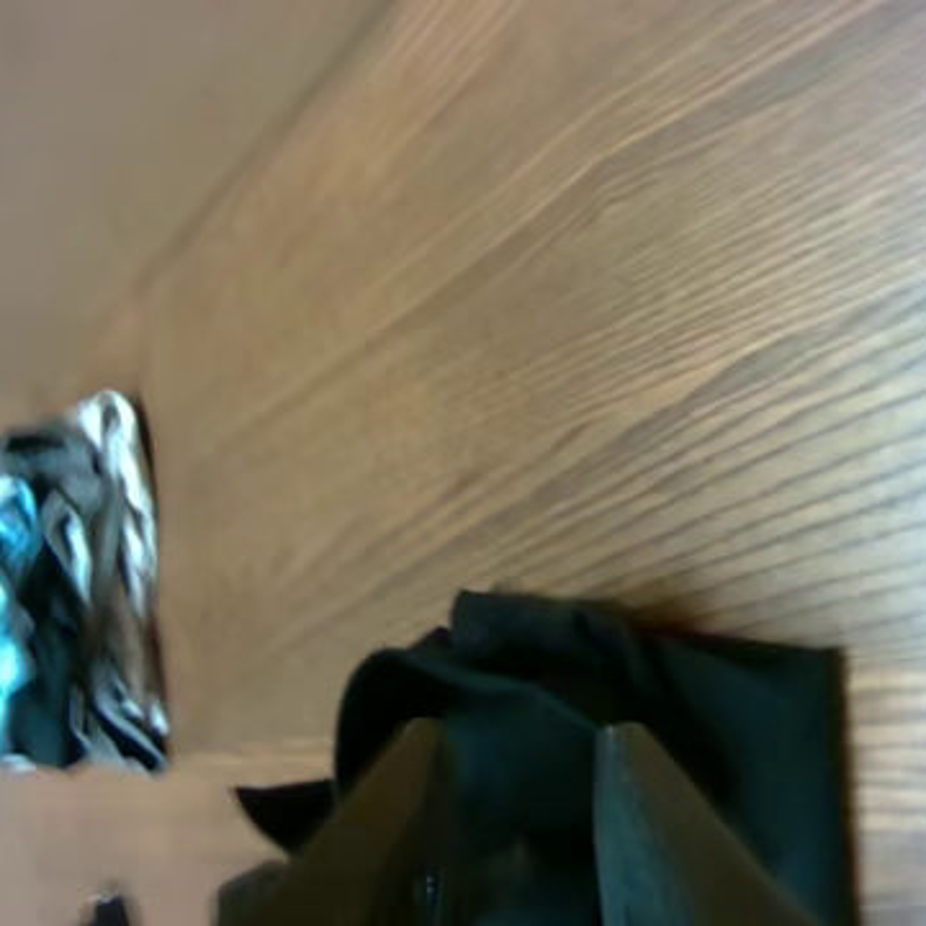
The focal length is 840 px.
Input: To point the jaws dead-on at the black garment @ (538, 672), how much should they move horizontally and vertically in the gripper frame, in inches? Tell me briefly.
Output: Move 0.2 inches to the right and 5.8 inches down.
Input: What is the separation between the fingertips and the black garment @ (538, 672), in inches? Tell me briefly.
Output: Around 9.7 inches to the black garment @ (538, 672).
